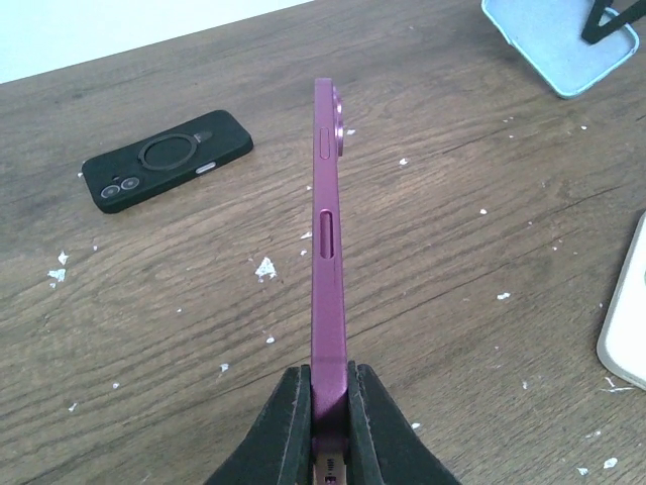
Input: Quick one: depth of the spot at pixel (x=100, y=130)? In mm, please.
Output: 425 millimeters.
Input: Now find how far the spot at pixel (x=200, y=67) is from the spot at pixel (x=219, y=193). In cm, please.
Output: 24.4 centimeters.
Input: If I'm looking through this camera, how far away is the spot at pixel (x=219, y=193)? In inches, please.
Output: 13.7 inches.
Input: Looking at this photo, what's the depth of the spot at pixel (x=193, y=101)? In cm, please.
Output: 44.7 centimeters.
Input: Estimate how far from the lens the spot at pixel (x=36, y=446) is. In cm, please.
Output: 22.7 centimeters.
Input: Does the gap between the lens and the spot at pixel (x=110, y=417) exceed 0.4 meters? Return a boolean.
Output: False
